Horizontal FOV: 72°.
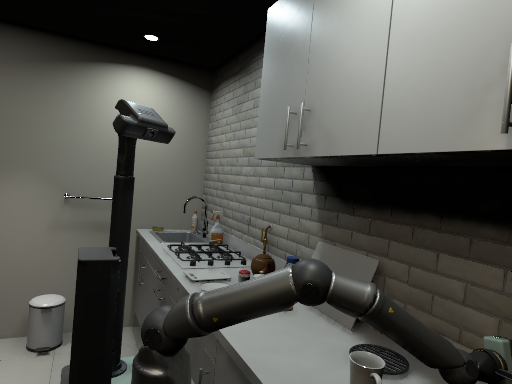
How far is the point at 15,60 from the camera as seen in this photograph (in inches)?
108.25

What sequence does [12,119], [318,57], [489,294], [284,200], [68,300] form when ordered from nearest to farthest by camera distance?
[489,294], [318,57], [284,200], [12,119], [68,300]

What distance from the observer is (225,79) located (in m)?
3.134

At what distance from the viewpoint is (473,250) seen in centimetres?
106.5

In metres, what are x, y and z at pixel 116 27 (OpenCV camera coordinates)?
(-1.051, -1.239, 2.667)

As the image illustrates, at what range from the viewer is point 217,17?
7.697 ft

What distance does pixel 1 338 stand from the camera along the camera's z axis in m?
2.835

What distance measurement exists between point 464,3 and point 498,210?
22.39 inches

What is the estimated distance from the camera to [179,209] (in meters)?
3.392

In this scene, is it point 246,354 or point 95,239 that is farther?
point 95,239

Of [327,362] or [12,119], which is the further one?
[12,119]

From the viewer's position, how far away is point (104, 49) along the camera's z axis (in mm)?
3015

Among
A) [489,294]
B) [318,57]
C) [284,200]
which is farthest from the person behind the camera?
[284,200]

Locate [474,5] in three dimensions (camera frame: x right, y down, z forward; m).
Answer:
(0.474, -0.405, 0.769)

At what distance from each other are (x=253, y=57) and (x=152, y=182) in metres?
1.456

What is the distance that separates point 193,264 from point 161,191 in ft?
4.641

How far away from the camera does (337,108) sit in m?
1.167

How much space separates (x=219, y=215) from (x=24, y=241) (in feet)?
5.237

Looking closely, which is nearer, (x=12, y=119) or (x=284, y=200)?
(x=284, y=200)

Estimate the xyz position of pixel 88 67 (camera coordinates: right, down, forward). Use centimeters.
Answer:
(-140.6, -104.5, 297.2)

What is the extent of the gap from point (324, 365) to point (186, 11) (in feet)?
7.210

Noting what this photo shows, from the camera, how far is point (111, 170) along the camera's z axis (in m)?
3.105

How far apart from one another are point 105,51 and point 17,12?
2.117ft
